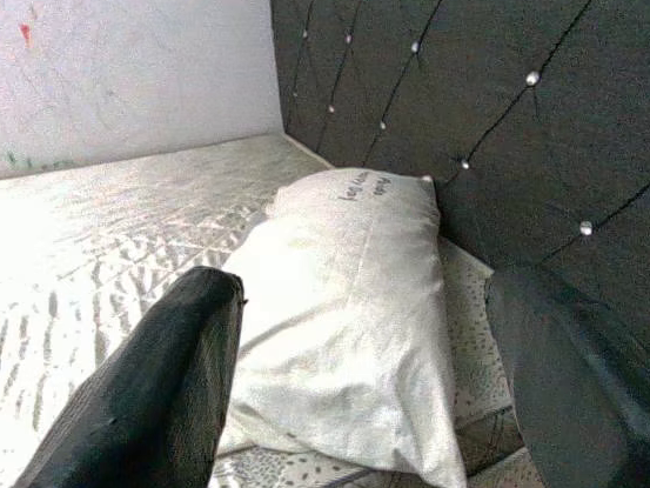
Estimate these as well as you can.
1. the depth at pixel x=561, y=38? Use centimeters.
61.1 centimeters.
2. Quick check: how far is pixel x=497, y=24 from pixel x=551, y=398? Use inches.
29.5 inches.
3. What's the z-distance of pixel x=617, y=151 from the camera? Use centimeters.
57.8 centimeters.
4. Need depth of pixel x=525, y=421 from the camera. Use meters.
0.088 meters.
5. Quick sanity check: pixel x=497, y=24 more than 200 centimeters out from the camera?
No.
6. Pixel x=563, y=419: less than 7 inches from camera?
Yes.
